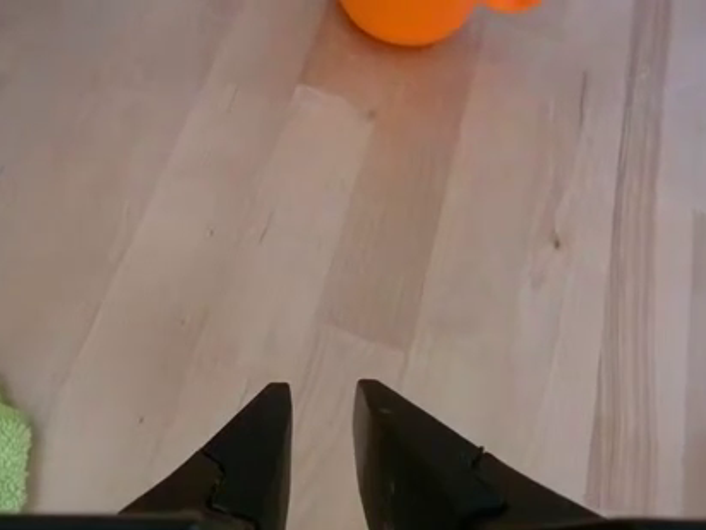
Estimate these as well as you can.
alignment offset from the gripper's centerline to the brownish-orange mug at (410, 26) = 7 cm to the right, 10 cm up
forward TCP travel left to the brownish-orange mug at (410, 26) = 25 cm
